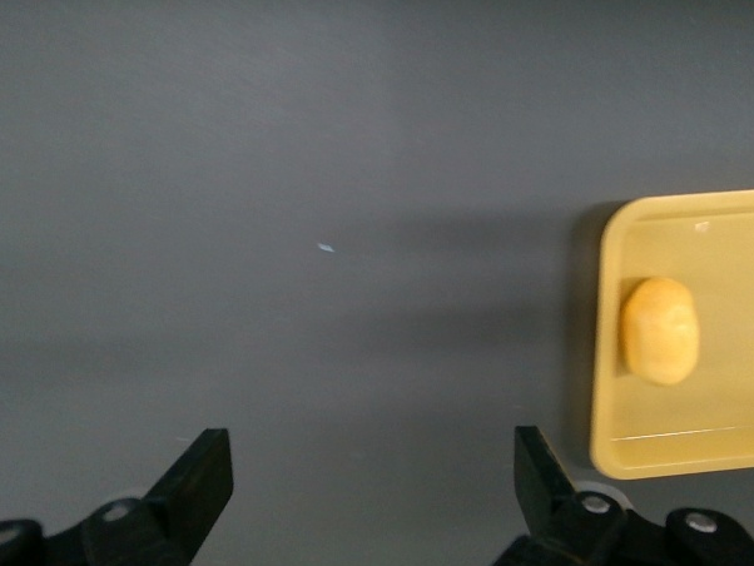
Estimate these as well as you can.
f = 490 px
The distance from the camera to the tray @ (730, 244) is 0.420 meters.
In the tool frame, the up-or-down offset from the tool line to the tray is 0.067 meters up.
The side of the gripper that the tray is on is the right.
